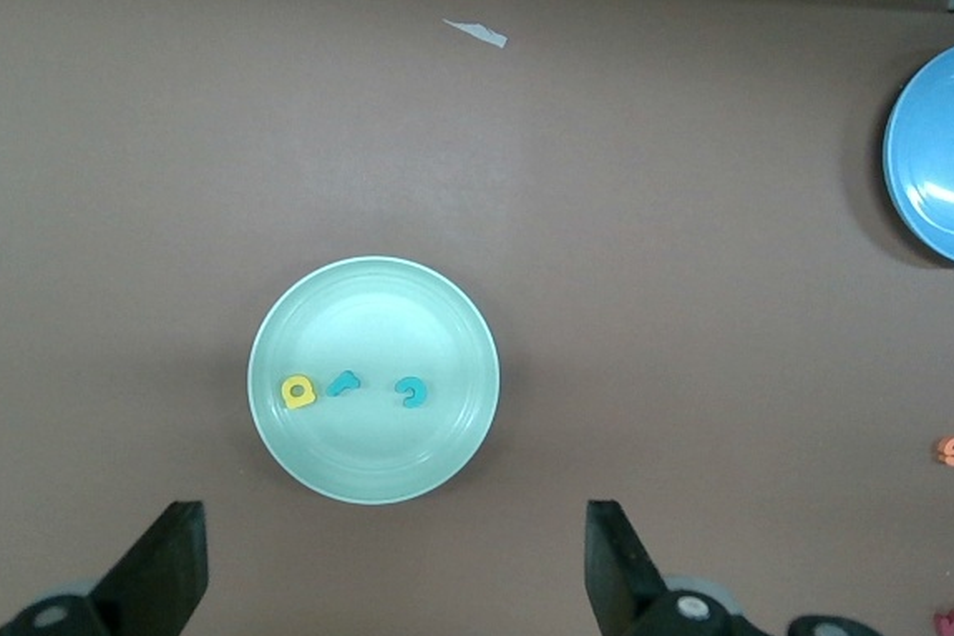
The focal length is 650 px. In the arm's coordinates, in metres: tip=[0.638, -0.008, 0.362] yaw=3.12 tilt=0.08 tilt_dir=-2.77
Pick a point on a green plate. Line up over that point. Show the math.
Green plate: at (387, 321)
Going straight down, the gripper lands at: (393, 322)
Offset right in the picture ~ -0.004 m
Offset up in the picture ~ 0.002 m
Picture right, in the arm's axes = (cos(yaw), sin(yaw)) = (cos(3.12), sin(3.12)) = (-1.000, 0.022)
Picture up, in the arm's axes = (-sin(yaw), cos(yaw)) = (-0.022, -1.000)
Move = offset right * picture right + offset up * picture up = -0.004 * (-1.000, 0.022) + 0.002 * (-0.022, -1.000) = (0.004, -0.002) m
New position = tip + move = (0.638, -0.008) + (0.004, -0.002) = (0.642, -0.010) m
Length of the move = sqrt(0.004**2 + (-0.002)**2) = 0.004 m
Lined up already (within 0.02 m)? 0.004 < 0.02, so yes
